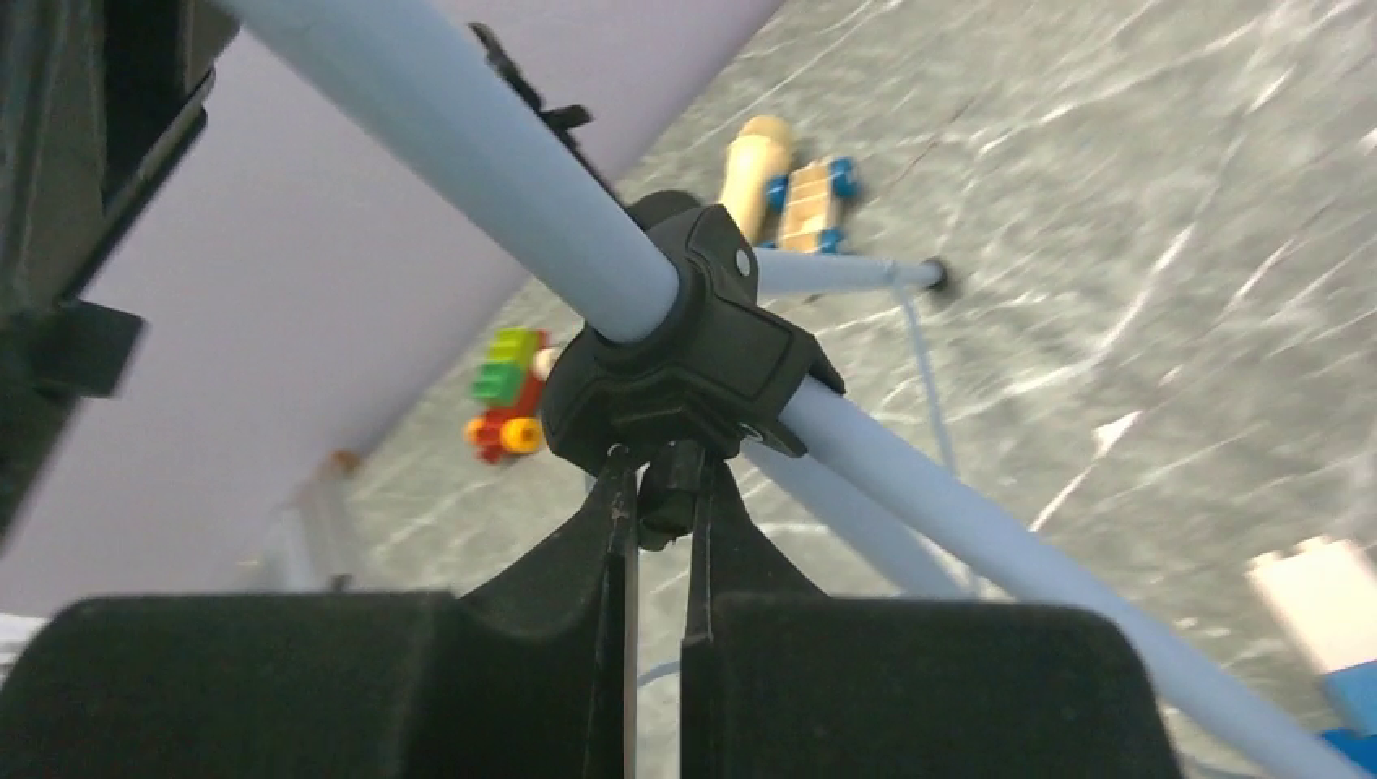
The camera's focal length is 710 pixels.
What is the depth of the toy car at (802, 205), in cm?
53.5
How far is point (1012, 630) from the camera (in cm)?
3.2
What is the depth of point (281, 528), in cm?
69.7
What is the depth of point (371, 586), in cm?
58.3
